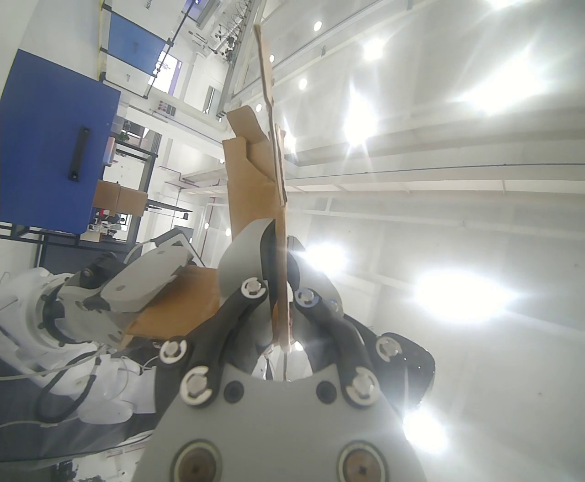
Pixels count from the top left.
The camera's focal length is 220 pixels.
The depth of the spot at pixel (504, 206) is 4.91 meters.
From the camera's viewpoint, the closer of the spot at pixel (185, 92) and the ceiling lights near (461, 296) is the ceiling lights near (461, 296).
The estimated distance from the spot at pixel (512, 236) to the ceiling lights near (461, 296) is 1.93 meters.
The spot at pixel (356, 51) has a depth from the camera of 4.66 meters.
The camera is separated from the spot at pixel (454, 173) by 4.63 meters.
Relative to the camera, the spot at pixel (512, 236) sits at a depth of 5.06 meters.
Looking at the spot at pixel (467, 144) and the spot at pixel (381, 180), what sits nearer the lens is the spot at pixel (467, 144).
